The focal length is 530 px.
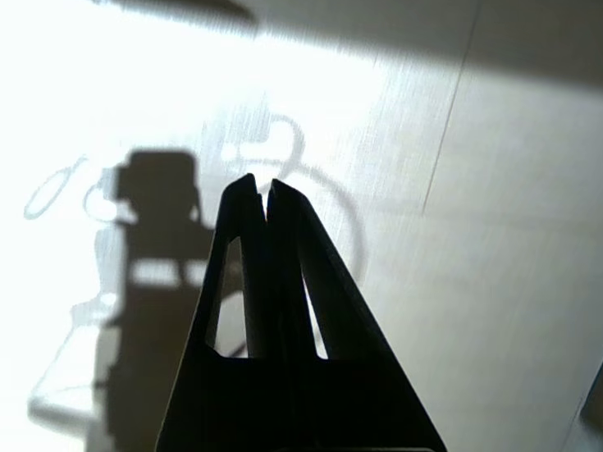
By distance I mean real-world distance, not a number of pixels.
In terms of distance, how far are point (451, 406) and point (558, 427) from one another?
14.3cm

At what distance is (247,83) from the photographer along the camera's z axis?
40.0cm

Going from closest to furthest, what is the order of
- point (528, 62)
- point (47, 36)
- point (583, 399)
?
point (47, 36) → point (528, 62) → point (583, 399)

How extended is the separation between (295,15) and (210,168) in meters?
0.13

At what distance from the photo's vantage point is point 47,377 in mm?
425

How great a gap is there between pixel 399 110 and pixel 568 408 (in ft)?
1.29

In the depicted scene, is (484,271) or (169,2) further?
(484,271)

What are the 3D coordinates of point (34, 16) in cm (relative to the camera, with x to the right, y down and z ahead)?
(-18.7, -14.7, 34.0)

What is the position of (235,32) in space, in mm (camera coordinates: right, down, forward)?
(-51, -144, 386)

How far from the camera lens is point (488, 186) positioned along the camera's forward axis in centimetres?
49.3

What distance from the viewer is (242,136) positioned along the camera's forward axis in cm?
41.2

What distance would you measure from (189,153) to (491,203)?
0.904 feet

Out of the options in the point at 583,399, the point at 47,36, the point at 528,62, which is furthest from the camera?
the point at 583,399

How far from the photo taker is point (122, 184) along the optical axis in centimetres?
39.4

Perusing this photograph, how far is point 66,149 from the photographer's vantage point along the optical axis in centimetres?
37.4

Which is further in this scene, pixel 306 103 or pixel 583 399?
pixel 583 399

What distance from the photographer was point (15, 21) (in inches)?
13.28

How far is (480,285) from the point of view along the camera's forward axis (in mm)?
526

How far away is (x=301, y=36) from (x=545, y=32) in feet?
0.69

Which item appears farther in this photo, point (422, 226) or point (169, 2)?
point (422, 226)

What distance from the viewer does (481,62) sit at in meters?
0.45

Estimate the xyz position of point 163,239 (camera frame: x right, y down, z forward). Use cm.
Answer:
(-11.4, 1.2, 41.8)

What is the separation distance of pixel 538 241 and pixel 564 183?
0.06 metres
